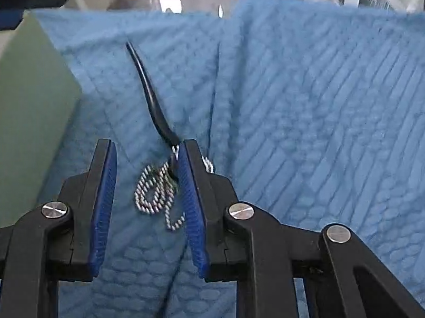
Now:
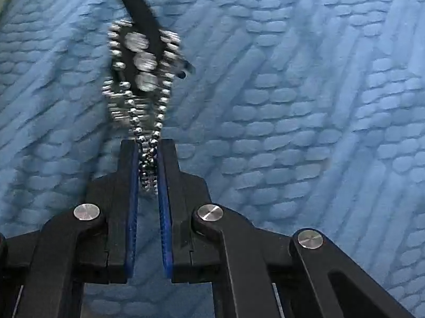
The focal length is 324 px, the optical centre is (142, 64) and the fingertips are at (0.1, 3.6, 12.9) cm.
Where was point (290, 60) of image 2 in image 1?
[323, 184]
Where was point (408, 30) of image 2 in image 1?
[411, 150]
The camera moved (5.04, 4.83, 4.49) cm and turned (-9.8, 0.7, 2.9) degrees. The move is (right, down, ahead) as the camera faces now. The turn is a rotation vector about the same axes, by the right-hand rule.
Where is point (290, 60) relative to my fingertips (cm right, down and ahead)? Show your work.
Match in image 1: (323, 184)
Lens distortion: too large to triangulate
Depth: about 16.4 cm
Right of the camera: about 8.1 cm
Down from the camera: about -0.2 cm
Offset = (right, down, depth) - fingertips = (8.1, -0.2, 16.4) - (0.1, 3.6, 12.9) = (8.0, -3.8, 3.5) cm
Between the fingers? no
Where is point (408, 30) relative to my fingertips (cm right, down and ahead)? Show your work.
Match in image 1: (411, 150)
Lens distortion: too large to triangulate
Depth: about 15.3 cm
Right of the camera: about 16.9 cm
Down from the camera: about -2.2 cm
Offset = (right, down, depth) - fingertips = (16.9, -2.2, 15.3) - (0.1, 3.6, 12.9) = (16.8, -5.8, 2.4) cm
Between the fingers? no
